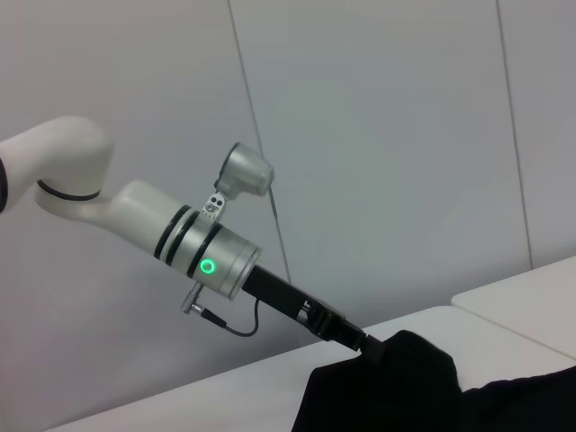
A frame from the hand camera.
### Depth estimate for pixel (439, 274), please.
It's 33.7 inches away.

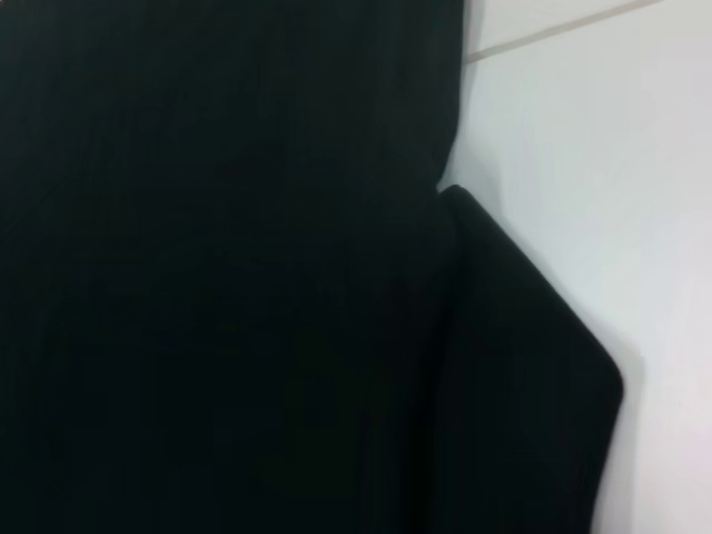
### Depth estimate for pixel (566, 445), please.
It's 8.7 inches away.

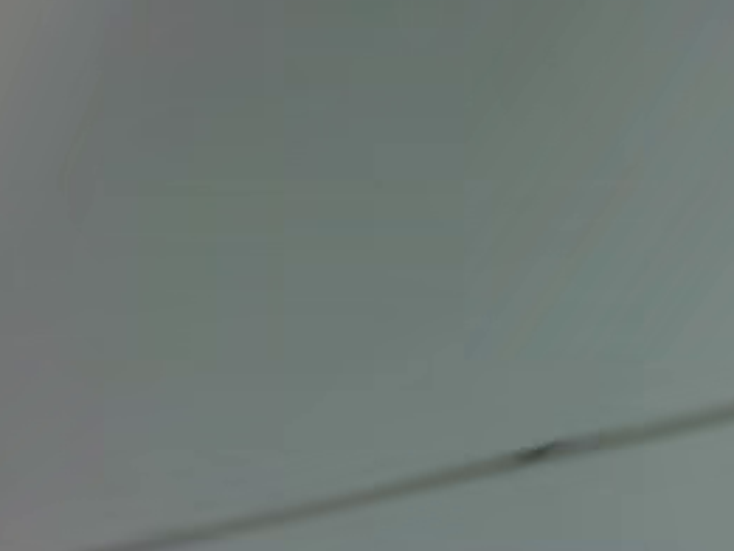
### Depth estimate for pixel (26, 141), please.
It's 28.8 inches away.

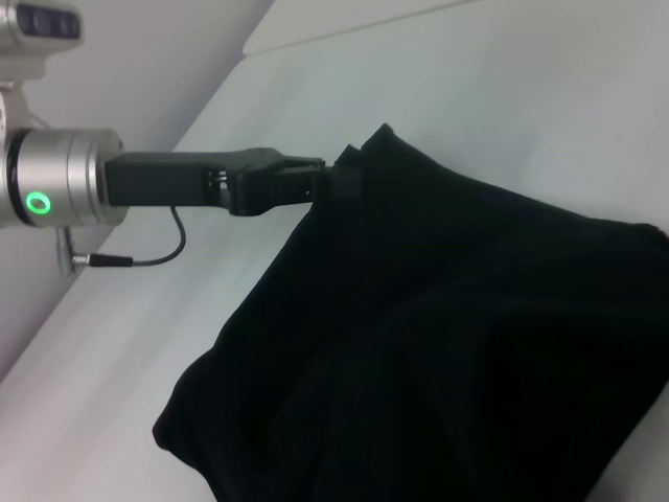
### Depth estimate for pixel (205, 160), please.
It's 13.7 inches away.

